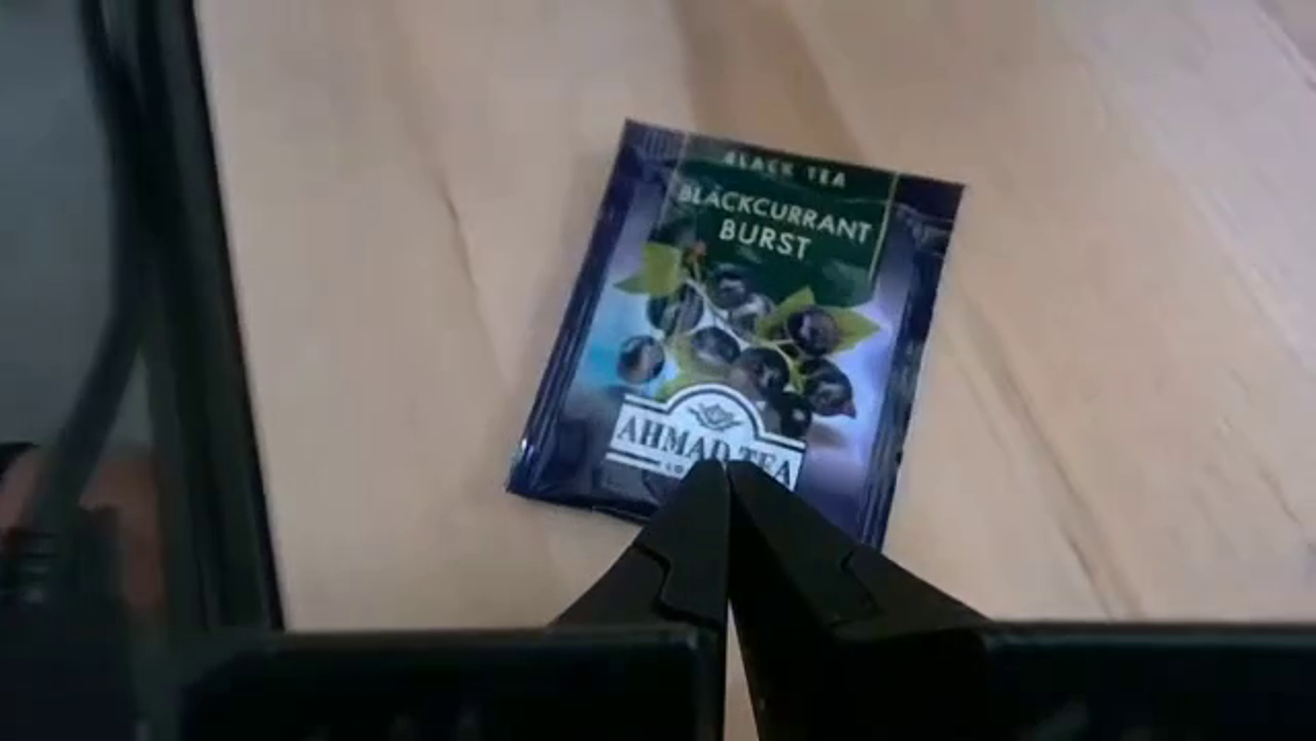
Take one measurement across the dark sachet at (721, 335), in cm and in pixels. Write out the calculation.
True size ≈ 6.3 cm
Edges: (571, 301), (913, 380)
Size in pixels = √((913 − 571)² + (380 − 301)²) = 351 px
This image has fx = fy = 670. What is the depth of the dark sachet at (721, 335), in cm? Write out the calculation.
Depth = focal length × true size / size in pixels = 670 × 6.3 / 351 = 12.0 cm
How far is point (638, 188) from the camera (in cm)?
13.2
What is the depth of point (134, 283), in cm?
14.3
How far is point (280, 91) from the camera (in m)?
0.15
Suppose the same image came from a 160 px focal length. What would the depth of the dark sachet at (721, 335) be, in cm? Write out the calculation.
Depth = focal length × true size / size in pixels = 160 × 6.3 / 351 = 2.9 cm
